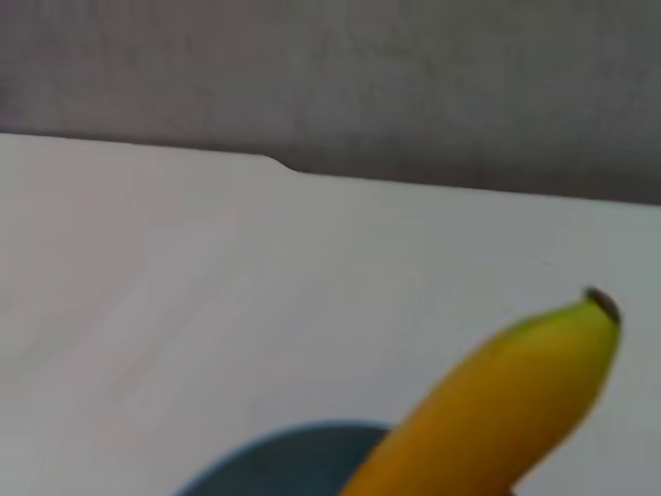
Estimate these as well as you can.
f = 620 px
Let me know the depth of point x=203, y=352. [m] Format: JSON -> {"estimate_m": 0.40}
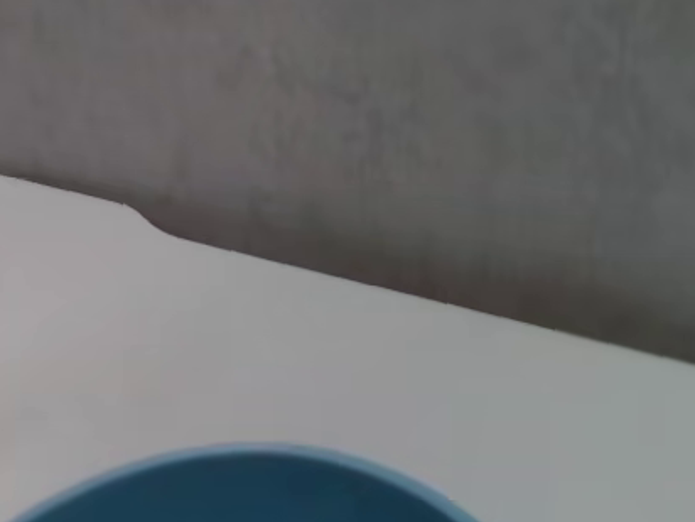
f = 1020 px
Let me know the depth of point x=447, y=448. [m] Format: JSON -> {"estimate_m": 0.46}
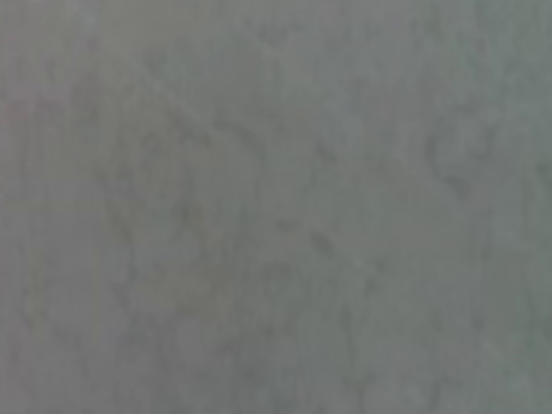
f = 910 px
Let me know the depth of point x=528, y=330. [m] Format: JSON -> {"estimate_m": 0.56}
